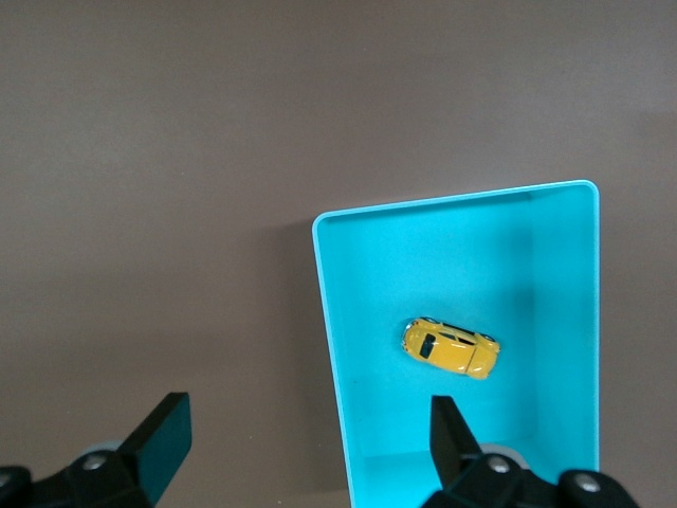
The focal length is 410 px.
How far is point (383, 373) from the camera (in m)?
0.472
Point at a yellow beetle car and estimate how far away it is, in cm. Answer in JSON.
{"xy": [457, 349], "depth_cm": 42.6}
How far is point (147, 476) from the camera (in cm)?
11.6
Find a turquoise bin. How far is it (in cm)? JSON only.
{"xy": [499, 264], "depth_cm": 44.7}
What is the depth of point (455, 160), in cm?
42.5
